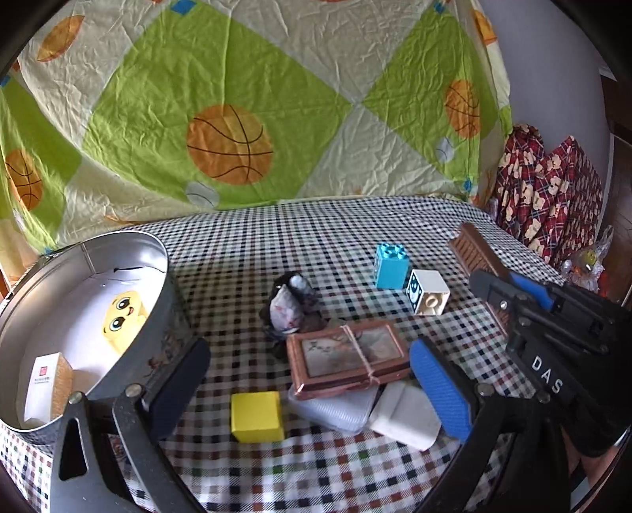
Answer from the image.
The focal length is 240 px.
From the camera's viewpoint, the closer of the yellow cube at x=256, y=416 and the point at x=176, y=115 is the yellow cube at x=256, y=416.
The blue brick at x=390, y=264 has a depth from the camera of 9.6 in.
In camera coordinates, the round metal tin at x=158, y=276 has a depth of 9.7 in.
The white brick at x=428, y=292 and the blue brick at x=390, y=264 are 2.1 in apart.
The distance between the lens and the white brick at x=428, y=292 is 8.2 in.
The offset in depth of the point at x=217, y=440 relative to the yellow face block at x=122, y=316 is -1.5 in.
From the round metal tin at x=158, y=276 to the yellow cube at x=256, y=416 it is 8.4 in.
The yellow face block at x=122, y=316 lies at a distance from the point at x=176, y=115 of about 13.5 in.
